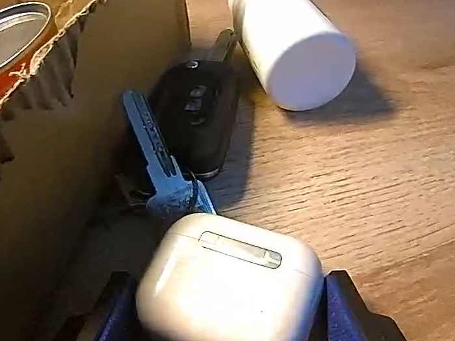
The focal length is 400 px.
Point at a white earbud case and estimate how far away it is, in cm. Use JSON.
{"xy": [228, 295], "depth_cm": 10.2}
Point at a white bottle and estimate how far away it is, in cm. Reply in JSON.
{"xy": [294, 40], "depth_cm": 14.9}
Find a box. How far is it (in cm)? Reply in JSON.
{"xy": [52, 164], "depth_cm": 10.9}
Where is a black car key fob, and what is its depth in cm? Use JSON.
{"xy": [199, 112], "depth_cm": 15.8}
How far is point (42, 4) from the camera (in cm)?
12.8
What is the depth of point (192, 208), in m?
0.143
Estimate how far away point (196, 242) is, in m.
0.112
